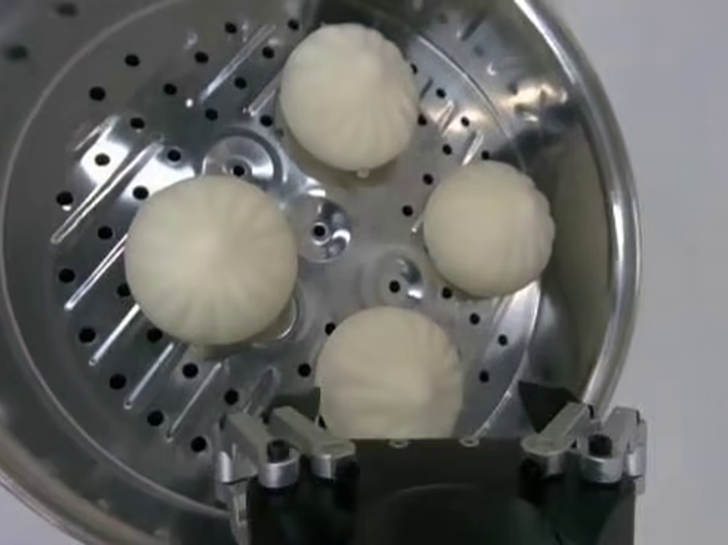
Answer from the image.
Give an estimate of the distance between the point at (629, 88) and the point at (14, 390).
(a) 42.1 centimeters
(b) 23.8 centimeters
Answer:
a
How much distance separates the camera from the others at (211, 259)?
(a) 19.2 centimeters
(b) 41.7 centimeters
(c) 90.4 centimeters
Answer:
a
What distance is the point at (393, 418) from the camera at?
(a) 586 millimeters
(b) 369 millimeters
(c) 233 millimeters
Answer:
c
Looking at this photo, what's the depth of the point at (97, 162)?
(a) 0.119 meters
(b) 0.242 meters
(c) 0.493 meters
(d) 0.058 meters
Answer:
b
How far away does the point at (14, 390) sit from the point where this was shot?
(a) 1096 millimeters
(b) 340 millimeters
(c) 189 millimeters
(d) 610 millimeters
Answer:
c
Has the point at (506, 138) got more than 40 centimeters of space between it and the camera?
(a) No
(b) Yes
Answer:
a
